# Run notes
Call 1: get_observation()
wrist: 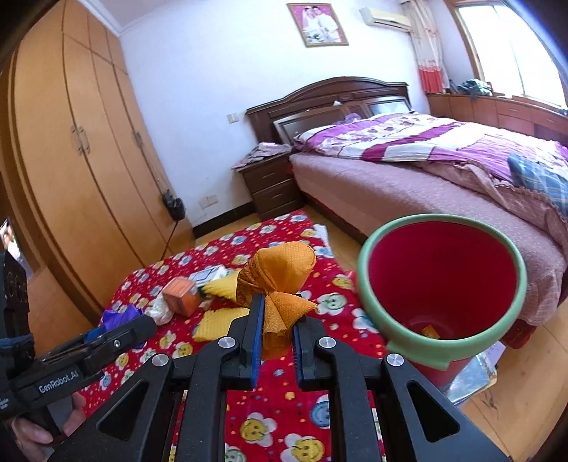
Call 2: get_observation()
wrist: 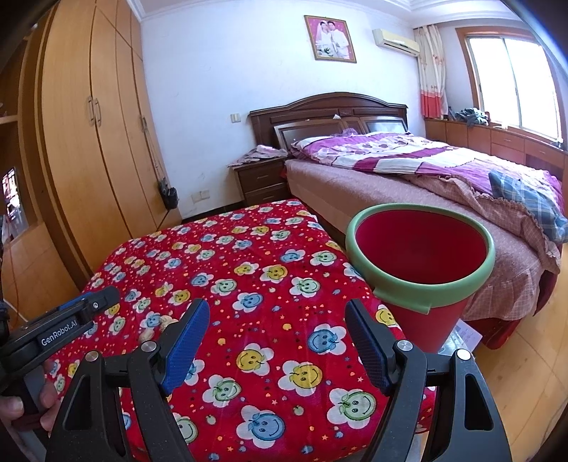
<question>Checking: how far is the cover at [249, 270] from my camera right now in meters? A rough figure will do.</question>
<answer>0.3 m.</answer>
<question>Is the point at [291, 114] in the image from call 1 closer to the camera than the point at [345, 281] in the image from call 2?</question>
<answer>No.</answer>
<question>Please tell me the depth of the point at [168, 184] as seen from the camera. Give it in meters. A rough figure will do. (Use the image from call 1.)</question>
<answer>1.7 m.</answer>
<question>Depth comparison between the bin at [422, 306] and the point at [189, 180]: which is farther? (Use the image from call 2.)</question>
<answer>The point at [189, 180].</answer>
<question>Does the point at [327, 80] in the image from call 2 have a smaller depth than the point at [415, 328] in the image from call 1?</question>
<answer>No.</answer>
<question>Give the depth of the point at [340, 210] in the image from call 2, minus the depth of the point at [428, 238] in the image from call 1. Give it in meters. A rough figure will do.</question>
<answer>0.8 m.</answer>
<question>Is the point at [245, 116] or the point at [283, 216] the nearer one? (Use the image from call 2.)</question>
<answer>The point at [283, 216].</answer>
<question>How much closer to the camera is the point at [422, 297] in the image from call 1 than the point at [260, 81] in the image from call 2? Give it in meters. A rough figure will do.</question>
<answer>1.4 m.</answer>
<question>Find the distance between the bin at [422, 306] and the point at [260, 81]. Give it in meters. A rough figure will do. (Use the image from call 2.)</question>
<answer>2.3 m.</answer>
